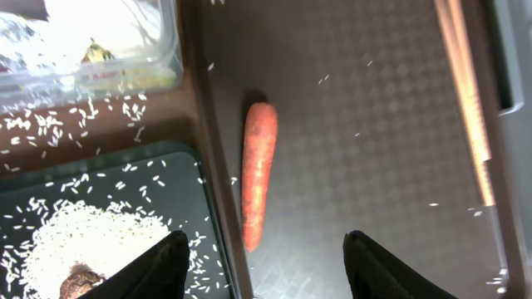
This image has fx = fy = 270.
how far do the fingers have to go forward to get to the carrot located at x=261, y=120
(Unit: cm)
14.9 centimetres or so.
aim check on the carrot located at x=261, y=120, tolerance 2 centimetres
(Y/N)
Y
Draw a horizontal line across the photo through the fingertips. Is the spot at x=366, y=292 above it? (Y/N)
N.
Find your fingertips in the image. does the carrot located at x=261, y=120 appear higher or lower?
The carrot located at x=261, y=120 is higher in the image.
